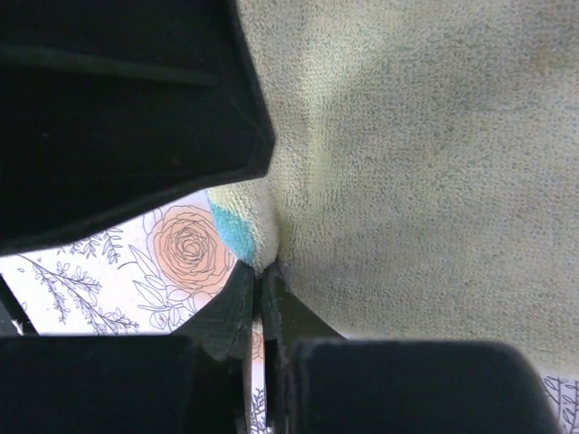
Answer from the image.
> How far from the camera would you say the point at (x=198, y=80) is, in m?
0.076 m
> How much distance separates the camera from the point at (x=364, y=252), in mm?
135 mm
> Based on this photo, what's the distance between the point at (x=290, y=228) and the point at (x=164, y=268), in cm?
6.7 cm
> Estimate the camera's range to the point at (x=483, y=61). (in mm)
110 mm
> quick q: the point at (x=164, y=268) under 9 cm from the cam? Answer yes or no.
no
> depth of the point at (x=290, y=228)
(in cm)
13.8 cm
